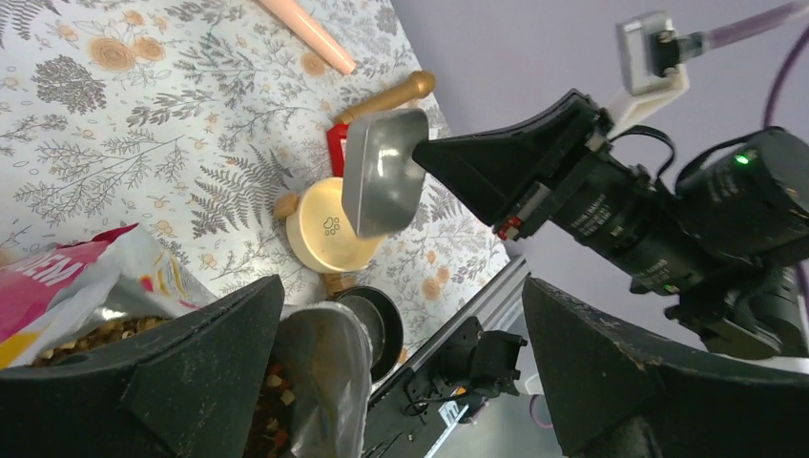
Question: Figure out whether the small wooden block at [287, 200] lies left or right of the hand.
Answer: left

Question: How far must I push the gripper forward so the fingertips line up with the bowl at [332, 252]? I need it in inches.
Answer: roughly 10.1 in

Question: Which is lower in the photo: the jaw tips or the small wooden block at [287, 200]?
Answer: the jaw tips

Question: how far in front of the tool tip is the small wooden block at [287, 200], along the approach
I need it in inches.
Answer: roughly 11.0 in

